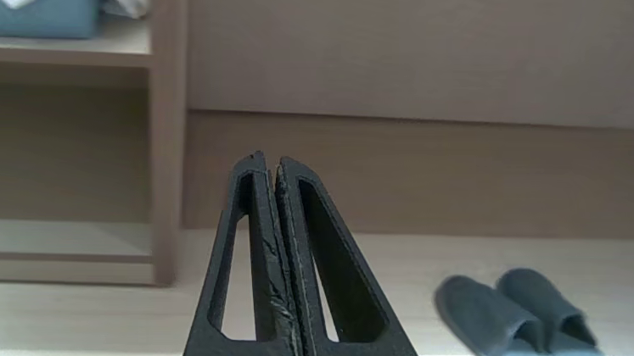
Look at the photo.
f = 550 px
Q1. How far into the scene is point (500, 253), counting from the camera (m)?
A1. 1.10 m from the camera.

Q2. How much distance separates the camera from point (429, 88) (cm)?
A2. Roughly 134 cm.

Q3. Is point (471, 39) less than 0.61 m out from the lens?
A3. no

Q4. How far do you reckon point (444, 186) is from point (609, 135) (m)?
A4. It comes to 0.53 m.

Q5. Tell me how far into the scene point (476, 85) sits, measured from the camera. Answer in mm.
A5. Around 1361 mm.

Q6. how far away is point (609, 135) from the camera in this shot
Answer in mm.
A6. It's about 1474 mm away.

